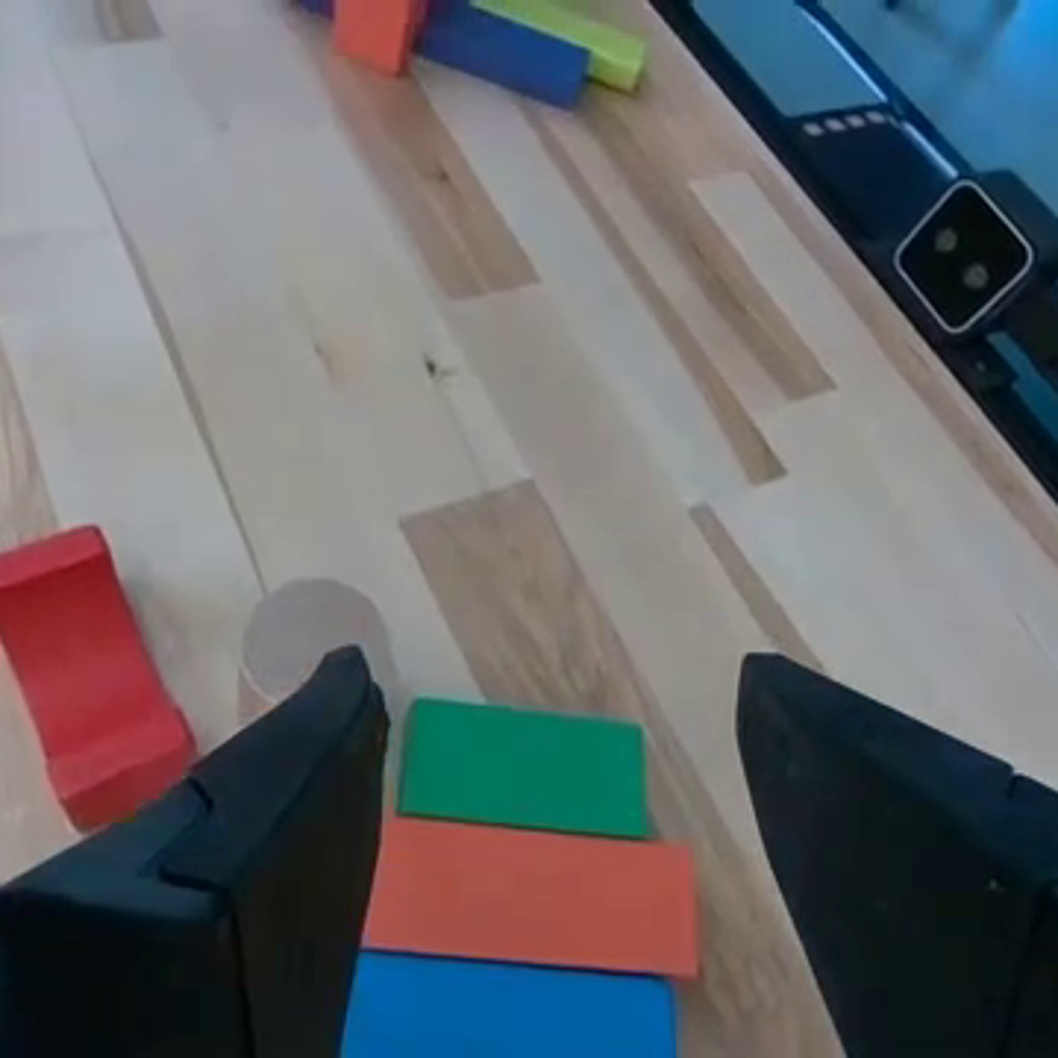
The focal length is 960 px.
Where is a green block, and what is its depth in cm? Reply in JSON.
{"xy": [506, 765], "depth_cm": 23.3}
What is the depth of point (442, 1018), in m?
0.202
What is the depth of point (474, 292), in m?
0.332
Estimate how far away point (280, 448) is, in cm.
28.2
